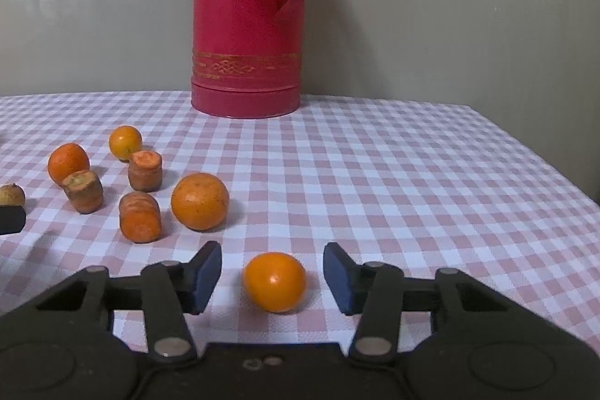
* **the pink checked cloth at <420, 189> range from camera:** 29.2 cm
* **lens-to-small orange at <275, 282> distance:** 16.1 cm
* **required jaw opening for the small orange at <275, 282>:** 3.2 cm
